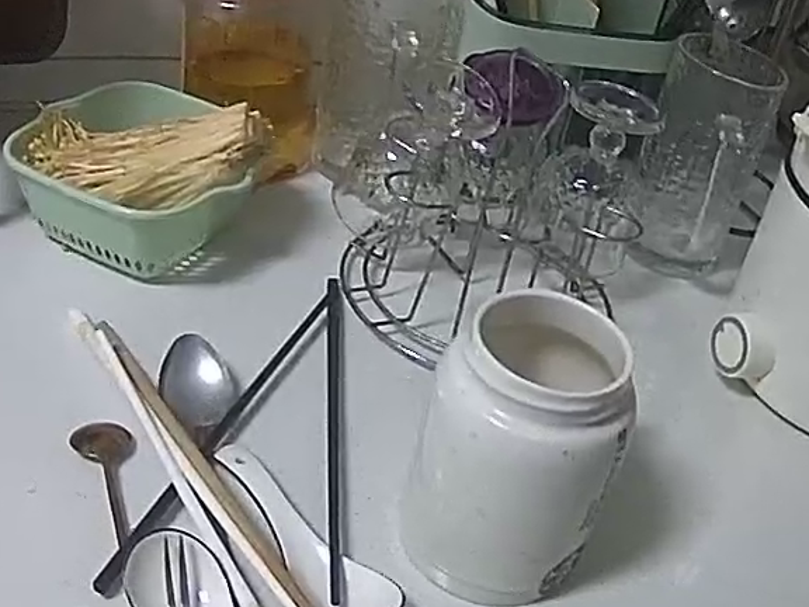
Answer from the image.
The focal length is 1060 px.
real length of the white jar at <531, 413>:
140 millimeters
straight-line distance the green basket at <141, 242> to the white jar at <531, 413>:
271 millimeters
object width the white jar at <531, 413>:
80 millimeters
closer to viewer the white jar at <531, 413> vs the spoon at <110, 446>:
the white jar
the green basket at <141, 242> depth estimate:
566 millimeters
